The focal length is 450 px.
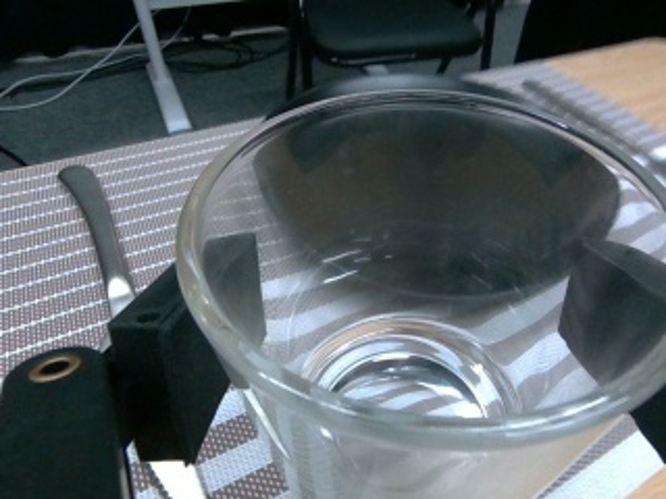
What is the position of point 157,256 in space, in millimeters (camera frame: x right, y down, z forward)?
(-88, 4, 236)

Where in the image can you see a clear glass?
[440,281]

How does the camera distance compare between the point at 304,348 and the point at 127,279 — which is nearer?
the point at 304,348

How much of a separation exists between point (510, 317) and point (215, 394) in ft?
0.28

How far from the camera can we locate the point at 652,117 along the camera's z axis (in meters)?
0.34

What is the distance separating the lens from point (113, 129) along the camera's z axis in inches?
58.94

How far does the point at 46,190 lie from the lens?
273 millimetres

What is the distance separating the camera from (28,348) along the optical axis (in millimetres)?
200

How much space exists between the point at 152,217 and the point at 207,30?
75.99 inches

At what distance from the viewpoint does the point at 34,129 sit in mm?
1497

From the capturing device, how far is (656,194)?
0.261ft

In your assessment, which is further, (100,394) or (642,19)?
(642,19)

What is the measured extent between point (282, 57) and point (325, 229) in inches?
75.53

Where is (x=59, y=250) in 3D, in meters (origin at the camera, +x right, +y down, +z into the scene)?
(-0.137, 0.001, 0.239)

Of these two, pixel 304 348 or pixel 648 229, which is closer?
pixel 648 229

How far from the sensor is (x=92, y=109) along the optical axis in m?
1.58

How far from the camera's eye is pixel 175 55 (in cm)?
187.0

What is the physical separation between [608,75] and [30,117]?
67.40 inches
